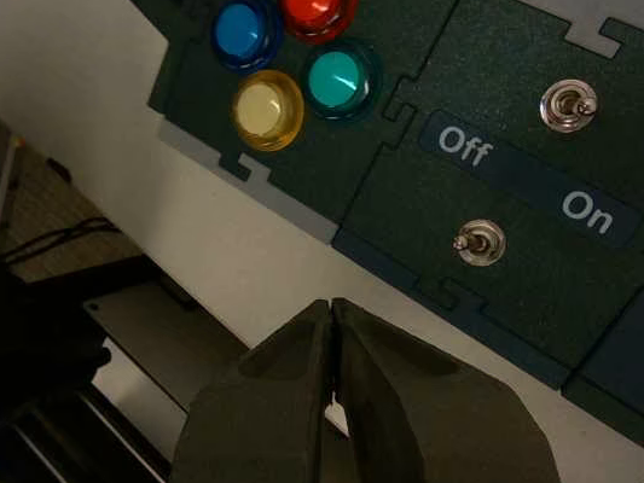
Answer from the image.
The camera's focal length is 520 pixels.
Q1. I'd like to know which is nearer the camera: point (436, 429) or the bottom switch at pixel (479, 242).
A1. Point (436, 429)

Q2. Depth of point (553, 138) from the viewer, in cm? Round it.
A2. About 17 centimetres

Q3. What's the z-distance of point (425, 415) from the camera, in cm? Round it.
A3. About 8 centimetres

